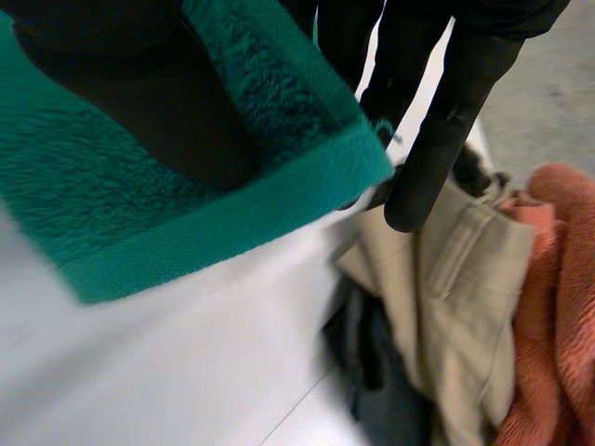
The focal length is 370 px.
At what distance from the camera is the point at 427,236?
221mm

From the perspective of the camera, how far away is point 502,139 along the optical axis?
590 mm

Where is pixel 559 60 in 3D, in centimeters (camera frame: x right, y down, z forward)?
(37.3, -22.5, 51.1)

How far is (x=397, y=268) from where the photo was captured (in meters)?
0.231

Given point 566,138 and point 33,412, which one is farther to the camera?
point 566,138

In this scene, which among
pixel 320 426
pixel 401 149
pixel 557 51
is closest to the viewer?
pixel 320 426

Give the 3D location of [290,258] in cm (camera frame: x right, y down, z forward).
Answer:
(-0.3, 2.6, 24.8)

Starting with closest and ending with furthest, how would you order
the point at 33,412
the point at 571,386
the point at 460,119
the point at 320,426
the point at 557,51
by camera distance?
the point at 460,119 < the point at 33,412 < the point at 571,386 < the point at 320,426 < the point at 557,51

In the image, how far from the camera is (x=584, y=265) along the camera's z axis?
18.0 cm

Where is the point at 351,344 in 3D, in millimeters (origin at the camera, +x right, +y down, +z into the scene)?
(36, 78, 230)

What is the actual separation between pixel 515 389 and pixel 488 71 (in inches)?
7.69

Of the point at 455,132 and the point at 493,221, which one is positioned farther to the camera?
the point at 493,221

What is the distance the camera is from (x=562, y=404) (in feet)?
0.643

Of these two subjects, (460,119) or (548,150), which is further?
(548,150)

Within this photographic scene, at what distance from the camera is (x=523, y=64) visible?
53.7 centimetres

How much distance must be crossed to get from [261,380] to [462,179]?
0.223 m

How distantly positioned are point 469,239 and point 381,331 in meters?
0.081

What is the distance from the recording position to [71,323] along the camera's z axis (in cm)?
15.4

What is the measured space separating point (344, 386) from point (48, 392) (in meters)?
0.188

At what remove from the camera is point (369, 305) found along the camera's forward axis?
0.245 m

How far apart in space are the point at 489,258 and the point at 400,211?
96 millimetres

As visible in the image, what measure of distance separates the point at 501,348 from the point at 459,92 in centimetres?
15.7

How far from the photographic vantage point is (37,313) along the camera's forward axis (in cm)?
14.6
